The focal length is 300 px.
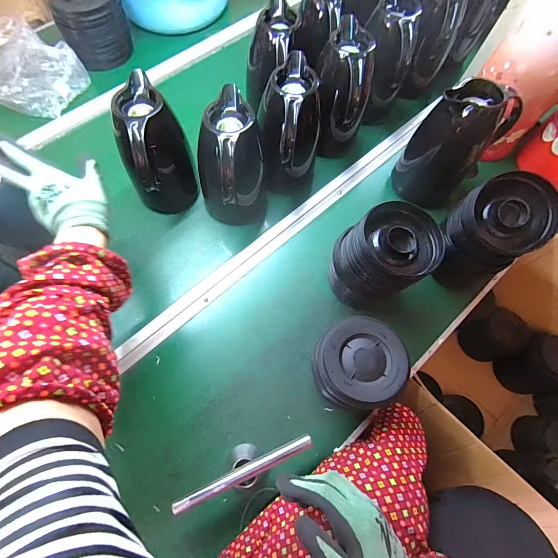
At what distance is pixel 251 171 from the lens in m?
0.533

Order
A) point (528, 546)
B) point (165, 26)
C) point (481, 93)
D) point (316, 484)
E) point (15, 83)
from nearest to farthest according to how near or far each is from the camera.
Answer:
point (316, 484) < point (528, 546) < point (481, 93) < point (15, 83) < point (165, 26)

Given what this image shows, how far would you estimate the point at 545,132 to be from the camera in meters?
0.669

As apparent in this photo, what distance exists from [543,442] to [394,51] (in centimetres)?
102.2

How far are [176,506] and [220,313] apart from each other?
0.956ft

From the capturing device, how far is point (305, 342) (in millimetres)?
530

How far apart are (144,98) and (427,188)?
0.538 meters

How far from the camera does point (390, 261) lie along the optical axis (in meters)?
0.469

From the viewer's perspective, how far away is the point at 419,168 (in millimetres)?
620

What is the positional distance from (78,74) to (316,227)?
0.688 metres

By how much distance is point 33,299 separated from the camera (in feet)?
0.935

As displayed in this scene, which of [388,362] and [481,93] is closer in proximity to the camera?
[388,362]

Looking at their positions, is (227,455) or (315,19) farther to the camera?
(315,19)

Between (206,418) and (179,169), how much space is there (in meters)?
0.454

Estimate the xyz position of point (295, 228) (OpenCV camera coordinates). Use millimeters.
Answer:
(32, -101, 624)

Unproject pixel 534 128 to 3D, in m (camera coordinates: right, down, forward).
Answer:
(0.534, -0.313, 0.689)

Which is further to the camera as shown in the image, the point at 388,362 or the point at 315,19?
the point at 315,19

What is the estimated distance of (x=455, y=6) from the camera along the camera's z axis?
640mm

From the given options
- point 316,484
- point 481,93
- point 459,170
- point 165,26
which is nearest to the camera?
point 316,484

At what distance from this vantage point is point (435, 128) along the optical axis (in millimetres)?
568

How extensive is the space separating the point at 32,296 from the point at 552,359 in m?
1.092

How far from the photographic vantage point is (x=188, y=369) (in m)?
0.498

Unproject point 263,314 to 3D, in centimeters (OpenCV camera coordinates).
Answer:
(-3.1, 6.8, 54.6)
